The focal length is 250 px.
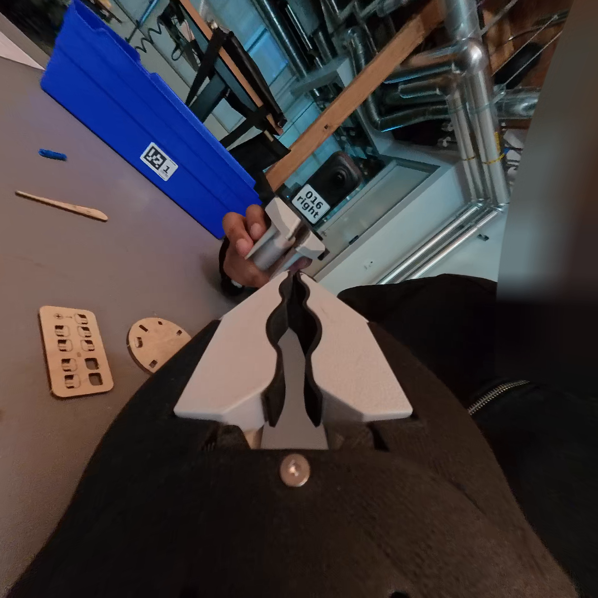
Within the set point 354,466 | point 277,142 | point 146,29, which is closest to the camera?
point 354,466

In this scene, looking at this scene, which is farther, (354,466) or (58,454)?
(58,454)

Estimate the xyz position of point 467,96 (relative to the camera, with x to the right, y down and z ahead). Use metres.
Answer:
(1.408, -1.694, 2.094)

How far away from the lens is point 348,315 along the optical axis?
0.325 feet

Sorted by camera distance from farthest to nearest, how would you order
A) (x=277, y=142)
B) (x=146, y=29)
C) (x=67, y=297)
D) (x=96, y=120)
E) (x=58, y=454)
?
(x=146, y=29) > (x=277, y=142) > (x=96, y=120) > (x=67, y=297) > (x=58, y=454)

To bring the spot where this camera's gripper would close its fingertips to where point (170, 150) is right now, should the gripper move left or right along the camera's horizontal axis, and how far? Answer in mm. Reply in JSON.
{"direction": "left", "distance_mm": 177}

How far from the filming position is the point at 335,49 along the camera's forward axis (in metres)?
3.877

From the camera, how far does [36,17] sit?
2.486 meters

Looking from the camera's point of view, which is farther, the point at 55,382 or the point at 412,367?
the point at 55,382

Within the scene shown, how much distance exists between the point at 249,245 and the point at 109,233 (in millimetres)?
123

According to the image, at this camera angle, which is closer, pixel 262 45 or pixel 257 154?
pixel 257 154

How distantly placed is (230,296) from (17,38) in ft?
1.489

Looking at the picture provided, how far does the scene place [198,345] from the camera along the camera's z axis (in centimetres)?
8.5

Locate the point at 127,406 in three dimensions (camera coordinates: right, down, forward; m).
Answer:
(-0.045, 0.028, 0.066)

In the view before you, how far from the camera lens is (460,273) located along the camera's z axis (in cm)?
277.4

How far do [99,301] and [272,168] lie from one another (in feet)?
9.169

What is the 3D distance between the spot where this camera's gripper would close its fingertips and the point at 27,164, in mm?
234

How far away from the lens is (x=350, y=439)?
5.9cm

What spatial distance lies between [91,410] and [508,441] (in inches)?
11.37

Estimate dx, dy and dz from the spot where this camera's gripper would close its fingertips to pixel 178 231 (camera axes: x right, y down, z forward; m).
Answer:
(-0.158, -0.074, 0.177)

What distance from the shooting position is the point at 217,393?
69 millimetres

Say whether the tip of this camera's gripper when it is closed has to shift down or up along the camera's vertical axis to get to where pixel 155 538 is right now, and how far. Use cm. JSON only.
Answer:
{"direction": "down", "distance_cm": 5.4}

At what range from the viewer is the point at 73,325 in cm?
13.7

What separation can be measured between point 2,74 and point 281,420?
1.438 feet

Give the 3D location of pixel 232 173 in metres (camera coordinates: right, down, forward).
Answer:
(-0.098, -0.186, 0.371)

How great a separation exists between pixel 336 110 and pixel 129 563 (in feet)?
10.047

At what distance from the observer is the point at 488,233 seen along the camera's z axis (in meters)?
2.794
